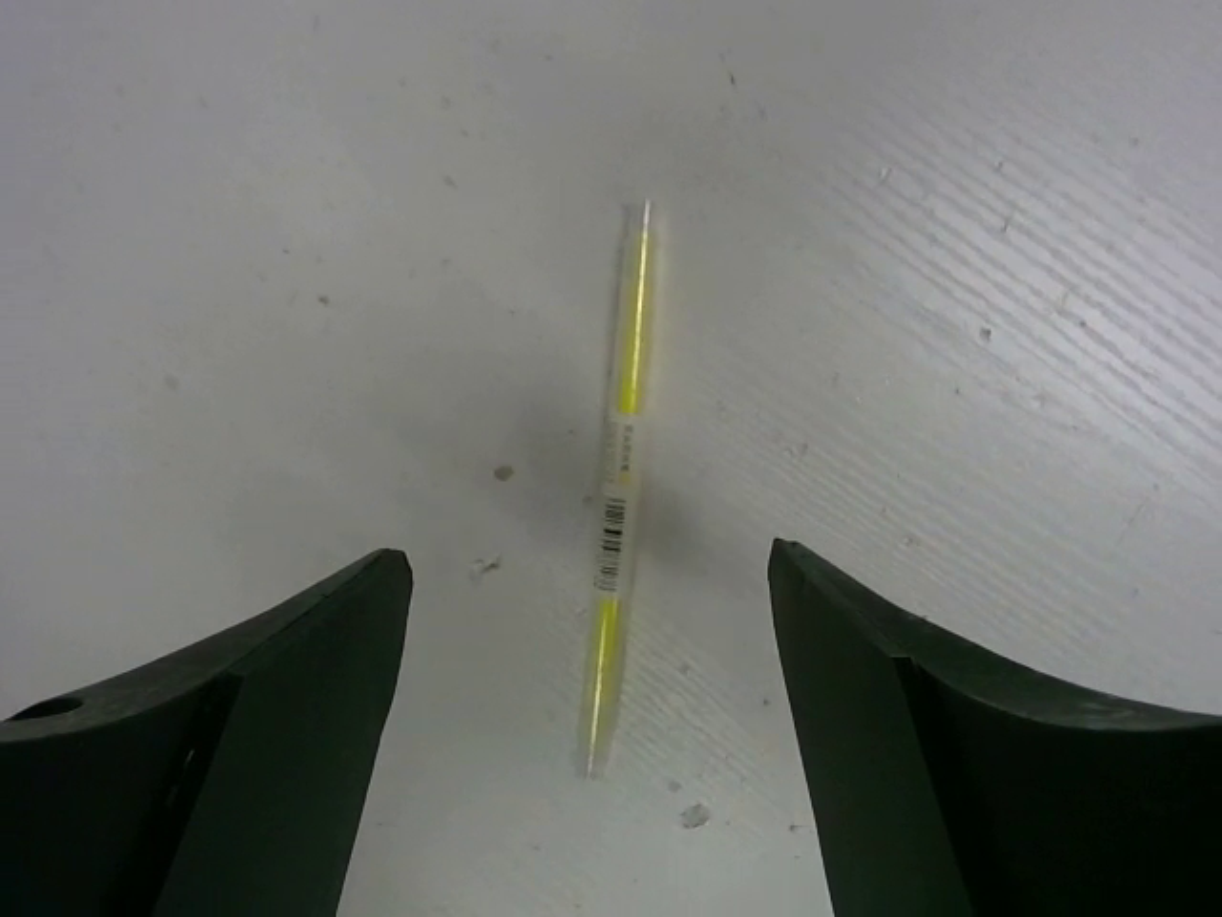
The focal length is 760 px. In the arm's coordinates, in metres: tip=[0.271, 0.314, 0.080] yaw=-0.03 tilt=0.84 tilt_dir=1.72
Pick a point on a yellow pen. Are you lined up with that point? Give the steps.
Yellow pen: at (621, 478)
Where the gripper would land if it went straight down: (634, 525)
Gap right in the image: about -0.003 m
Gap up in the image: about 0.013 m
Image right, in the arm's axes = (cos(yaw), sin(yaw)) = (cos(-0.03), sin(-0.03)) = (1.000, -0.030)
Image up, in the arm's axes = (-sin(yaw), cos(yaw)) = (0.030, 1.000)
Move = gap right * image right + gap up * image up = -0.003 * (1.000, -0.030) + 0.013 * (0.030, 1.000) = (-0.003, 0.013) m
Target = tip + move = (0.271, 0.314) + (-0.003, 0.013) = (0.268, 0.327) m
Length of the move = sqrt((-0.003)^2 + 0.013^2) = 0.013 m
Lined up (within 0.02 m)? 0.013 < 0.02, so yes
